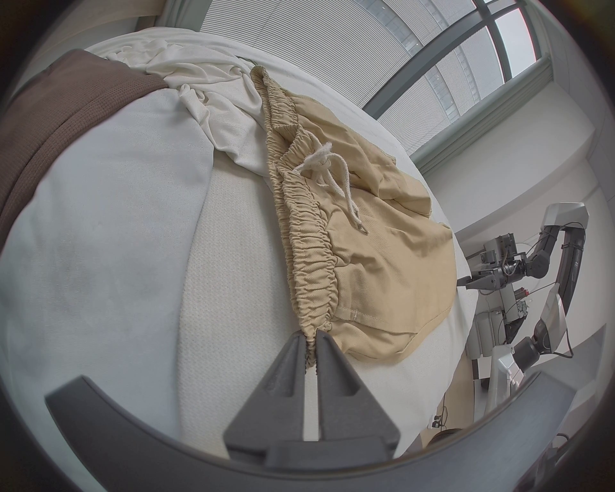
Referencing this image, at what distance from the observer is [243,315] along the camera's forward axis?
89mm

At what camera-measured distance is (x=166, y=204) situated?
0.08 meters

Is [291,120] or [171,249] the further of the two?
[291,120]

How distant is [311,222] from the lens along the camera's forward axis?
0.11m

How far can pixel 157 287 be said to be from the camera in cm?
6.3

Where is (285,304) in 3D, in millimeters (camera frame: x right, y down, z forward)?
(-14, 39, 106)

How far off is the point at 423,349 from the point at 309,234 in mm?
227

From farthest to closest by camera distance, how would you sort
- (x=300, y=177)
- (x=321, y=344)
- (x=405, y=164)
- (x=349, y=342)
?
(x=405, y=164), (x=300, y=177), (x=349, y=342), (x=321, y=344)

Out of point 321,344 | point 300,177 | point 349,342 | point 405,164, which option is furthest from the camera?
point 405,164

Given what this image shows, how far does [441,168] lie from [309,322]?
2.21 meters

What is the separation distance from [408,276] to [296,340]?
0.17 metres

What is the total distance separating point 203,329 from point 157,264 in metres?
0.04

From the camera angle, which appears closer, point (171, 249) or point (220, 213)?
point (171, 249)

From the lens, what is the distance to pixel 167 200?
0.08 m

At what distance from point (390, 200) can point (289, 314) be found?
0.24m

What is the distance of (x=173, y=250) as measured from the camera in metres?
0.08

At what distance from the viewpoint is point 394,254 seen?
0.621 ft

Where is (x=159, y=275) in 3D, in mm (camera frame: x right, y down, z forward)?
(-75, 15, 65)

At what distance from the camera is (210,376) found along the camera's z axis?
6.4 centimetres

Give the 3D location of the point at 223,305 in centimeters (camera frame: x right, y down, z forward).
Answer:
(-4.8, 3.4, 8.5)

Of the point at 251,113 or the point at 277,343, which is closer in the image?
the point at 277,343

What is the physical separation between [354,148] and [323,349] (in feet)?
0.66

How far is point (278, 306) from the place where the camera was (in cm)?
10.3
